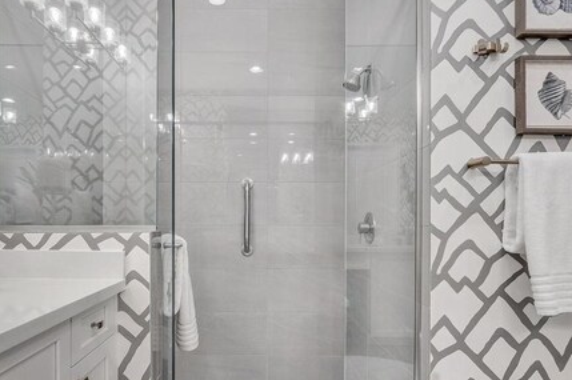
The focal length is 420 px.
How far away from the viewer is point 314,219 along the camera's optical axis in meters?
2.42

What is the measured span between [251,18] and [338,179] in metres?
1.04

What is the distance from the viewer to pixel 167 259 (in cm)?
144

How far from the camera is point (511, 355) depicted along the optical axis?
58.2 inches

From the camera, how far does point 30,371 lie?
3.04 feet

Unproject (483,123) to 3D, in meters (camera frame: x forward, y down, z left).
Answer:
(1.53, -0.22, -0.68)

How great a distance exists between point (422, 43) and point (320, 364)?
1751 mm

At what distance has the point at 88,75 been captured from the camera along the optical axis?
1.73 meters

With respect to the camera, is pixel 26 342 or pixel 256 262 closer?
pixel 26 342

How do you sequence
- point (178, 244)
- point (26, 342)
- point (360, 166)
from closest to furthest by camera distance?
point (26, 342), point (178, 244), point (360, 166)

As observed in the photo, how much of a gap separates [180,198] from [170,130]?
1.07m

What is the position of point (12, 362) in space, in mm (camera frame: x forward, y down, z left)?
(860, 383, 611)

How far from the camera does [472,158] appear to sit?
1.52 meters

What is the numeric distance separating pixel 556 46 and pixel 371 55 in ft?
2.29

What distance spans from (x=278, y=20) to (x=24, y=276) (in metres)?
1.86

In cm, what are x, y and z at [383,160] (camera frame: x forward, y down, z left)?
(184, -12, -41)

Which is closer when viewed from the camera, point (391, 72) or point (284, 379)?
point (391, 72)

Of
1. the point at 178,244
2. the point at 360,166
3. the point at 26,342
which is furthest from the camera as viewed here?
the point at 360,166

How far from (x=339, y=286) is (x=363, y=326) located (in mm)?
492

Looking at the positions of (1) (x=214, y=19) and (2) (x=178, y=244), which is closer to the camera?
(2) (x=178, y=244)

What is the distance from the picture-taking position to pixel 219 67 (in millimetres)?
2420

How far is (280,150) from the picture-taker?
243 centimetres

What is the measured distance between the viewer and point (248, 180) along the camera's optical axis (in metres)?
2.39
